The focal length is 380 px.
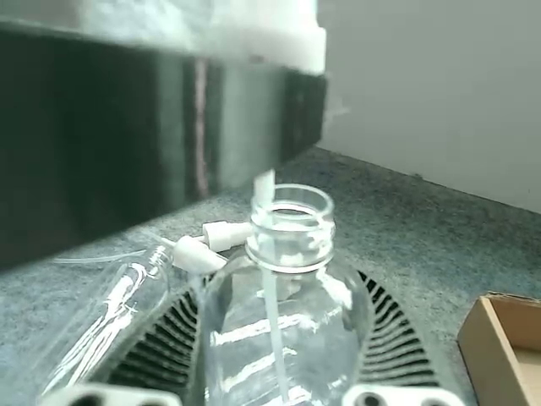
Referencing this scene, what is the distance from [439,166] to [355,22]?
0.586 feet

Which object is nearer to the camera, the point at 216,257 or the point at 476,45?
the point at 216,257

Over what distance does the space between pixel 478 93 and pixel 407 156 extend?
9.4cm

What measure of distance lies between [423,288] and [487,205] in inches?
6.69

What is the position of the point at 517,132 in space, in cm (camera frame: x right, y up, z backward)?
(23.6, 7.1, -38.1)

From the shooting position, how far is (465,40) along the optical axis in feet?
1.175

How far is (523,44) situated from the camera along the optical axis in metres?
0.343

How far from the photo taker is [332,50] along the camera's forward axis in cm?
40.8

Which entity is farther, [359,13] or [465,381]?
[359,13]

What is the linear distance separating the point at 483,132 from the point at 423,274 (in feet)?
0.595

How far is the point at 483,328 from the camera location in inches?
9.00

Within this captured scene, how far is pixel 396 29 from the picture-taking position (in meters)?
0.375

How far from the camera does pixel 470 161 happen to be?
1.353 feet

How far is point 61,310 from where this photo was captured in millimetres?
232

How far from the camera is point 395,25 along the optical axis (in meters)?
0.374

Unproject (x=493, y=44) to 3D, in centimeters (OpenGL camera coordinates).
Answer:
(19.6, 14.7, -35.2)

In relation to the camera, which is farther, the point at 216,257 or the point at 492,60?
the point at 492,60

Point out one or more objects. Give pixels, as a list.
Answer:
- clear bottle (283,331)
